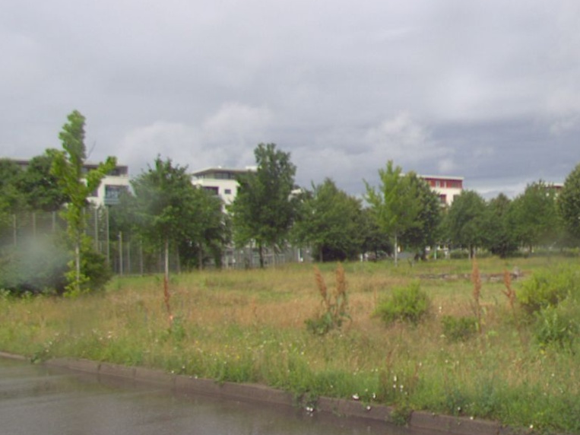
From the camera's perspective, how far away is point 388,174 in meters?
46.7

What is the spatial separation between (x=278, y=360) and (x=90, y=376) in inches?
149

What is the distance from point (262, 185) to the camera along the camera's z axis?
2132 inches

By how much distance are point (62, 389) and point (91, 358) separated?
1.30m

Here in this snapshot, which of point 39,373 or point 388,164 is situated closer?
point 39,373

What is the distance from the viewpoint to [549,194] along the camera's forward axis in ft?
215

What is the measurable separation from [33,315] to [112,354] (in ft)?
31.8

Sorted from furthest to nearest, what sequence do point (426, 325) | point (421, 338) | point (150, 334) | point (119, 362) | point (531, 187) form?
point (531, 187) > point (150, 334) > point (119, 362) > point (426, 325) > point (421, 338)

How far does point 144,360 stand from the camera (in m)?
11.0

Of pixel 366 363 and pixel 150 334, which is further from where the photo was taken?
pixel 150 334

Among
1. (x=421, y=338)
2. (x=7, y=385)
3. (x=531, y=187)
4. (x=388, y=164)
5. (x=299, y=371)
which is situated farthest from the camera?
(x=531, y=187)

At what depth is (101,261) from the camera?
1092 inches

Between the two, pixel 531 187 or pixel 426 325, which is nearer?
pixel 426 325

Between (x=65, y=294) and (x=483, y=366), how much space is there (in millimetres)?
18990

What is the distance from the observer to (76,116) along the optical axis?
72.3ft

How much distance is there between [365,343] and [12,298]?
1735 centimetres

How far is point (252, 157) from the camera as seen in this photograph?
54224 mm

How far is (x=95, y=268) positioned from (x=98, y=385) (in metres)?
16.3

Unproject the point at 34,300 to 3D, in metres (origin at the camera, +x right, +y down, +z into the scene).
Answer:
(-7.51, 2.43, 23.93)

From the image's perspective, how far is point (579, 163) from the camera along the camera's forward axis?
5309cm

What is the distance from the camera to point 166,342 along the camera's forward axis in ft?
40.5

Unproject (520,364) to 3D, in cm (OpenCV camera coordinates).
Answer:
(217, 135, 688)

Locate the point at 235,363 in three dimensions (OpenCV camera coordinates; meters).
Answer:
(-0.67, 1.79, 9.65)
